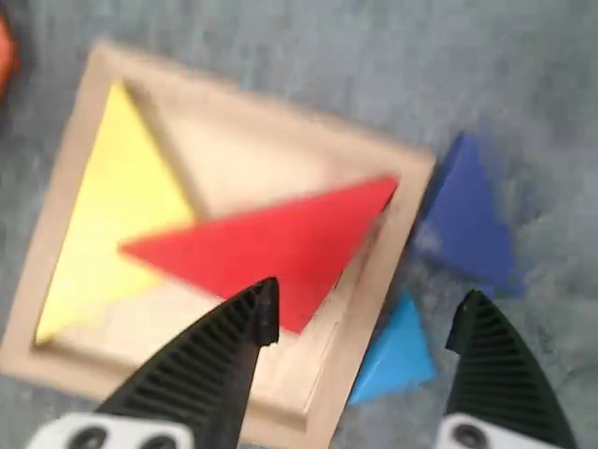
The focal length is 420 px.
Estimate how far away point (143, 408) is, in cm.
7.9
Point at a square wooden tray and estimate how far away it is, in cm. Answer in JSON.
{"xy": [244, 150], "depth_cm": 15.5}
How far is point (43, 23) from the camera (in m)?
0.157
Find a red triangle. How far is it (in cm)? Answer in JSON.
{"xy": [302, 242], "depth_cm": 15.4}
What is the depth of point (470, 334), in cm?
10.2
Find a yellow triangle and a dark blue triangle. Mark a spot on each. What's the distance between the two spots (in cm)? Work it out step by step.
Yellow triangle: pixel (132, 196), depth ~ 15.2 cm
Dark blue triangle: pixel (462, 234), depth ~ 15.8 cm
Difference across the image ~ 12.1 cm
Depth difference = 15.8 - 15.2 = 0.6 cm
Total distance = sqrt(difference across the image**2 + depth difference**2) = sqrt(12.1**2 + 0.6**2) = 12.1 cm
